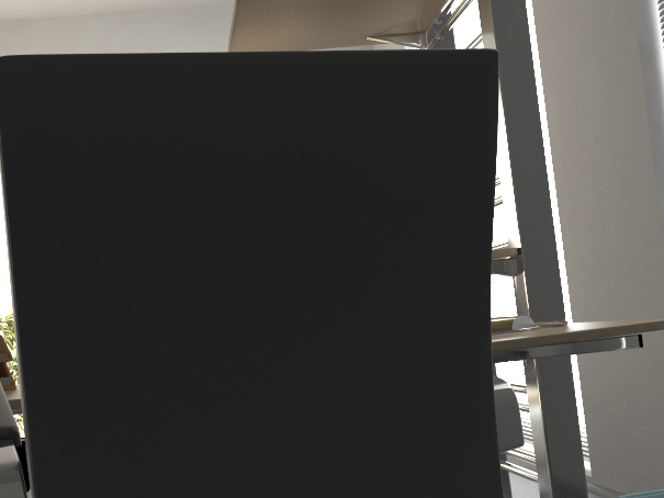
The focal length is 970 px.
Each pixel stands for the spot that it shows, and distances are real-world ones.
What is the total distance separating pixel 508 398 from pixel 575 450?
0.87 metres

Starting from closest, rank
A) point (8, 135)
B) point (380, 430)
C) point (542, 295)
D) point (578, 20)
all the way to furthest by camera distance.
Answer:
point (8, 135), point (380, 430), point (542, 295), point (578, 20)

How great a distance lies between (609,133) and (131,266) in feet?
9.14

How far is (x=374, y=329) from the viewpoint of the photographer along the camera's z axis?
38.8 inches

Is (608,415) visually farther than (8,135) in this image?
Yes

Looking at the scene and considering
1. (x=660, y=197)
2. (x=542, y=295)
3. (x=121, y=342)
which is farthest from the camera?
(x=660, y=197)

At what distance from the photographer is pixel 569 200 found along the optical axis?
3.78m

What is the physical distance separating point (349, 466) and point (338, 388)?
0.08m

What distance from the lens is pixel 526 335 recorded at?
1.53m

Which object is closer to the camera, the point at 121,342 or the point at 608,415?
the point at 121,342

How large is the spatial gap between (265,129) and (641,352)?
2.69 metres

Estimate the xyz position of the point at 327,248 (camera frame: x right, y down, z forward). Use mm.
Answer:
(-4, 0, 950)

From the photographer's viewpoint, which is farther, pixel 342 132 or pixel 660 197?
pixel 660 197

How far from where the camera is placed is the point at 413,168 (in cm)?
97

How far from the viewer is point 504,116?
6.30ft

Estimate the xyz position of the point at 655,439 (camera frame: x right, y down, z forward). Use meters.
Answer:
(1.09, 0.64, 3.26)

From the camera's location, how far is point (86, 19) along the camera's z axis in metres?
6.48

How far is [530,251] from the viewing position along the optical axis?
190cm

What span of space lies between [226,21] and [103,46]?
83 cm

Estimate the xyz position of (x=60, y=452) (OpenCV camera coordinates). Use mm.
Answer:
(-245, 184, 866)

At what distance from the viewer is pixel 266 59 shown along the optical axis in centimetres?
89

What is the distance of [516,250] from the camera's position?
190cm

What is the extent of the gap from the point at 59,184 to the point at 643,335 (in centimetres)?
278
